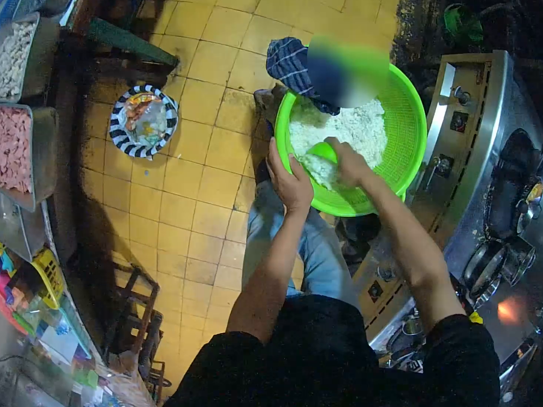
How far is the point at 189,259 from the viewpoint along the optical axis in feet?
4.283

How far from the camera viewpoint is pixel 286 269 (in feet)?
1.296

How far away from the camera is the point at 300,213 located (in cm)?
44.4

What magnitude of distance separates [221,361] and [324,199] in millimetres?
406

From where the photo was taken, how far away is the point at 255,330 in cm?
31.6

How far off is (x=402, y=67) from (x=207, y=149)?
1111mm

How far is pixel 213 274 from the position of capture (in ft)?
4.467

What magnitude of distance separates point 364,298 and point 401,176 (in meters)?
0.629

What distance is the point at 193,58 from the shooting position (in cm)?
86.2

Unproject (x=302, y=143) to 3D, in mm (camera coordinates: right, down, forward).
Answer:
(81, -156, 578)

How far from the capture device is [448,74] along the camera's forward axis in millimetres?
559

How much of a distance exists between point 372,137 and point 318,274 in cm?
42.5

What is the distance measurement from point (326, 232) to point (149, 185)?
0.926 m

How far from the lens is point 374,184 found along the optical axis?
1.352 feet

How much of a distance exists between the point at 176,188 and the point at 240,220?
0.386m

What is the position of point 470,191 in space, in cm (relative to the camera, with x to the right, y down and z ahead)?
(58.1, -2.9, 47.5)

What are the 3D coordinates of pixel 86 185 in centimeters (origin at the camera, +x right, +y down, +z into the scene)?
(-107.1, -9.4, 99.0)

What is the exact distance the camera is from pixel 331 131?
0.596 meters
